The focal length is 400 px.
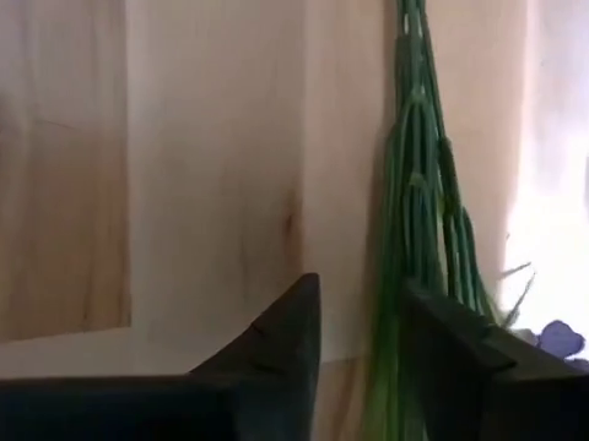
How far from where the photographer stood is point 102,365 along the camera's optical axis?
9.5 centimetres

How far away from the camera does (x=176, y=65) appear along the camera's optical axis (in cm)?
9.6

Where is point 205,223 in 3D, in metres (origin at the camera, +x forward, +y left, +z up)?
(0.102, 0.022, -0.001)

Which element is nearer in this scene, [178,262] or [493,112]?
[178,262]

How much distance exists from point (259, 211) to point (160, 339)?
0.132 feet

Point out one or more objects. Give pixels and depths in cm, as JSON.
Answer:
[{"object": "purple blossom", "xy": [558, 337], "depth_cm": 16.3}]

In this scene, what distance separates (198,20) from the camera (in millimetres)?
97

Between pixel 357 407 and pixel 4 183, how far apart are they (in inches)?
4.35

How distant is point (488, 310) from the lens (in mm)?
142

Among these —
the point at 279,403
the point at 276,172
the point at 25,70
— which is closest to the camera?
the point at 279,403

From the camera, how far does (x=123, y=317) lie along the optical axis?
9.6 cm

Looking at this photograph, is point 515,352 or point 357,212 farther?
point 357,212

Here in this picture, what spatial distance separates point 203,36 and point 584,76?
0.157 metres

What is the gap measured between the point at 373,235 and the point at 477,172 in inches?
1.93

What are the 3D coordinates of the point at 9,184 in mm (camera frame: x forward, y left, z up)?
(86, 58, 7)

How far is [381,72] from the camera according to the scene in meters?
0.118

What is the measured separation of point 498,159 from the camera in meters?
0.140

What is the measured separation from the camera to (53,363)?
0.091 metres
